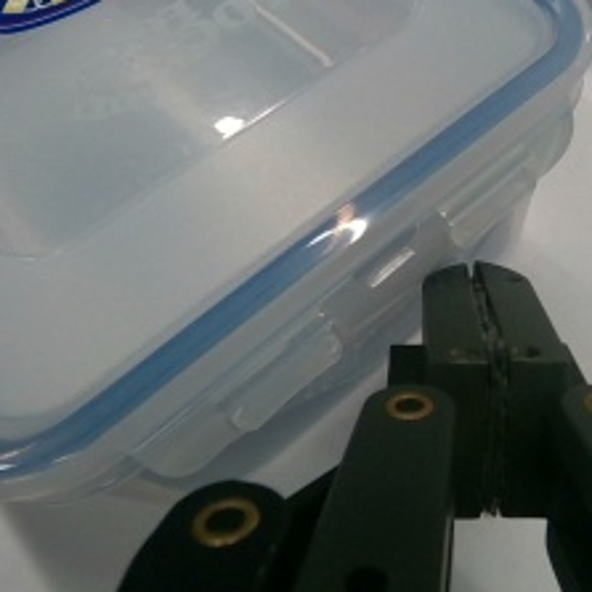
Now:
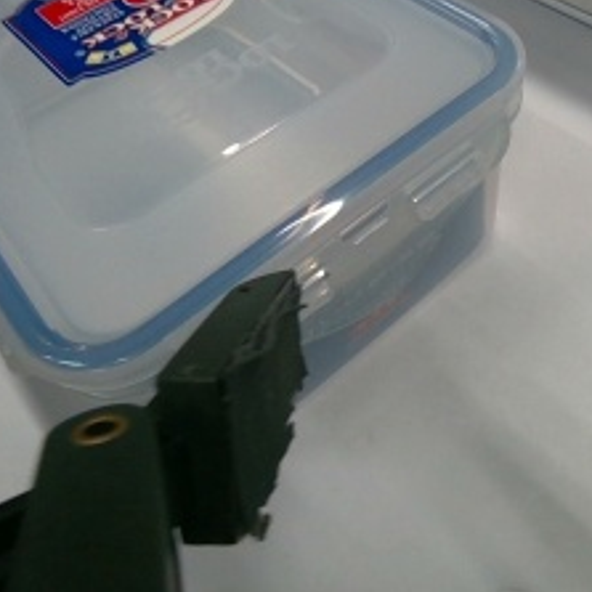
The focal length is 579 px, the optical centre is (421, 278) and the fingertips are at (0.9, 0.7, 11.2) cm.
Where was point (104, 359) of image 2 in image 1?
[38, 457]
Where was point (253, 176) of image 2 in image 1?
[237, 183]
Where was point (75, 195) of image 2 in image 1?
out of view
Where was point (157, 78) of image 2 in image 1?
[102, 37]
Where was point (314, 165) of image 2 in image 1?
[325, 167]
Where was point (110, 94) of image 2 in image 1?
[36, 58]
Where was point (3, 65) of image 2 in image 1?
out of view
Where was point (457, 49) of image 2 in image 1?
[506, 13]
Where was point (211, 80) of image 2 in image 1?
[175, 45]
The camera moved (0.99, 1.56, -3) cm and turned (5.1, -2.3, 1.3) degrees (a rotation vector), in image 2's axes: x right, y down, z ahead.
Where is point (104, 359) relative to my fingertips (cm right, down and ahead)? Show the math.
Match in image 1: (38, 457)
Lens distortion: small
Without the rotation = (38, 457) rotated by (-5.1, 2.3, -1.3) degrees = (64, 518)
Disparity in y = 518 - 359 = 159 px
Pixels from centre = 518 - 278 = 240 px
Depth = (focal length * move down - pixels from centre * move ahead) / disparity = (579 * 1.56 - 240 * (-3)) / 159 = (903.24 - (-720)) / 159 = 1623.24 / 159 = 10.2 cm
Right of the camera = (x - centre x) * depth / focal length = (104 - 421) * 10.2 / 579 = -5.6 cm
Down from the camera = (y - centre y) * depth / focal length = (359 - 278) * 10.2 / 579 = 1.4 cm
Offset = (right, down, depth) - fingertips = (-5.6, 1.4, 10.2) - (0.9, 0.7, 11.2) = (-6.5, 0.7, -1.0) cm
Would closing now pinch that exact spot? no
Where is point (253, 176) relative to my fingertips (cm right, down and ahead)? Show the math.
Match in image 1: (237, 183)
Lens distortion: small
Without the rotation = (237, 183) rotated by (-5.1, 2.3, -1.3) degrees = (263, 240)
Disparity in y = 240 - 176 = 64 px
Pixels from centre = 240 - 278 = -38 px
Depth = (focal length * move down - pixels from centre * move ahead) / disparity = (579 * 1.56 - (-38) * (-3)) / 64 = (903.24 - 114) / 64 = 789.24 / 64 = 12.3 cm
Right of the camera = (x - centre x) * depth / focal length = (253 - 421) * 12.3 / 579 = -3.6 cm
Down from the camera = (y - centre y) * depth / focal length = (176 - 278) * 12.3 / 579 = -2.2 cm
Offset = (right, down, depth) - fingertips = (-3.6, -2.2, 12.3) - (0.9, 0.7, 11.2) = (-4.5, -2.9, 1.1) cm
Would closing now pinch that exact spot? no
